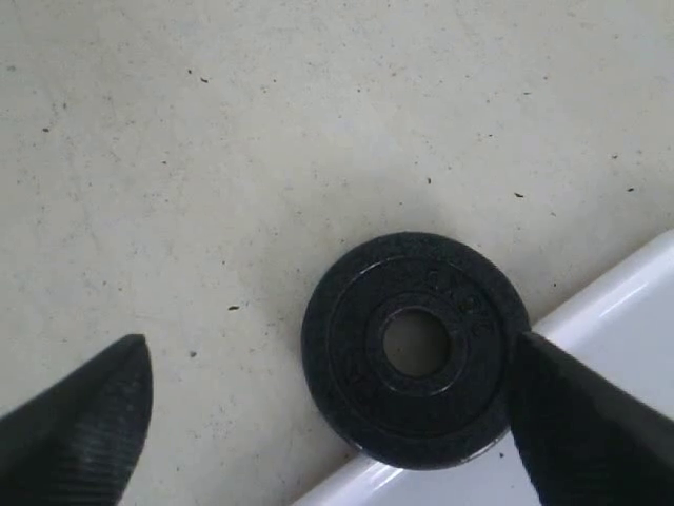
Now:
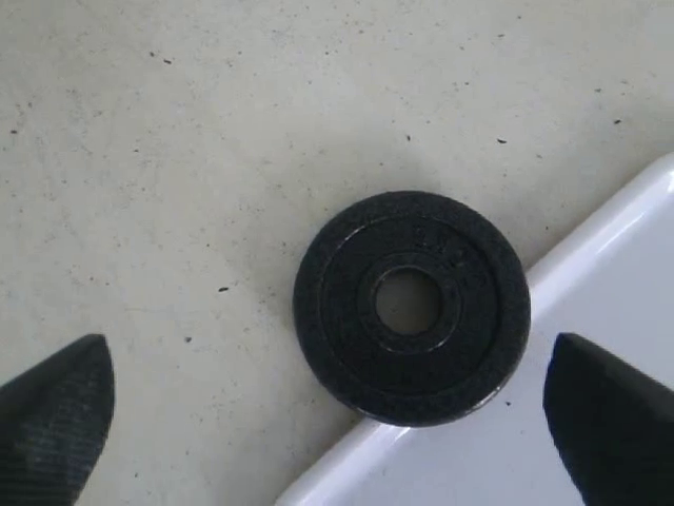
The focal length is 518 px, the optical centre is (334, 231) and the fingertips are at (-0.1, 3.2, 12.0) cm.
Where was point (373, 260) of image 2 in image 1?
[385, 298]
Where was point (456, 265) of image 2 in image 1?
[466, 312]
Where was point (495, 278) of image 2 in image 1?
[503, 330]
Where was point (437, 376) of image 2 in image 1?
[438, 421]
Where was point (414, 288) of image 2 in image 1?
[422, 330]
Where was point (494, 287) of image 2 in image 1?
[501, 338]
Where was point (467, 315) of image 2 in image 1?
[472, 363]
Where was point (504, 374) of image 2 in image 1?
[504, 427]
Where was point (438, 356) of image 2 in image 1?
[440, 401]
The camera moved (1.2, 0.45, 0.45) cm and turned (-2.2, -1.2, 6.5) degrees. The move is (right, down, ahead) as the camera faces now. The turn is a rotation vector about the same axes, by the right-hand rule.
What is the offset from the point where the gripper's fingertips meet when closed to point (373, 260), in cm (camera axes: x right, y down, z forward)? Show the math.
In image 1: (385, 298)
Lens distortion: small
Without the rotation = (385, 298) rotated by (2.2, 1.2, -6.5) degrees = (402, 271)
Parallax in x = 402 - 373 = 29 px
Pixels from centre = 402 - 334 = 68 px
Depth = (focal length · move right - pixels from centre · move ahead) / parallax = (518 · 1.2 - 68 · 0.45) / 29 = (621.6 - 30.6) / 29 = 591 / 29 = 20.4 cm
Right of the camera = (x - centre x) · depth / focal length = (373 - 334) · 20.4 / 518 = 1.5 cm
Down from the camera = (y - centre y) · depth / focal length = (260 - 231) · 20.4 / 518 = 1.1 cm
From the fingertips = (right, down, depth) - fingertips = (1.5, 1.1, 20.4) - (-0.1, 3.2, 12.0) = (1.6, -2.1, 8.4) cm
If I closed now, would that point be between the fingertips? no
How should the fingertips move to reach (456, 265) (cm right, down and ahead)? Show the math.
In image 1: (466, 312)
Lens distortion: small
Without the rotation = (466, 312) rotated by (2.2, 1.2, -6.5) degrees = (484, 276)
Parallax in x = 484 - 456 = 28 px
Pixels from centre = 484 - 334 = 150 px
Depth = (focal length · move right - pixels from centre · move ahead) / parallax = (518 · 1.2 - 150 · 0.45) / 28 = (621.6 - 67.5) / 28 = 554.1 / 28 = 19.8 cm
Right of the camera = (x - centre x) · depth / focal length = (456 - 334) · 19.8 / 518 = 4.7 cm
Down from the camera = (y - centre y) · depth / focal length = (265 - 231) · 19.8 / 518 = 1.3 cm
From the fingertips = (right, down, depth) - fingertips = (4.7, 1.3, 19.8) - (-0.1, 3.2, 12.0) = (4.8, -1.9, 7.8) cm
If I closed now, would that point be between the fingertips? no
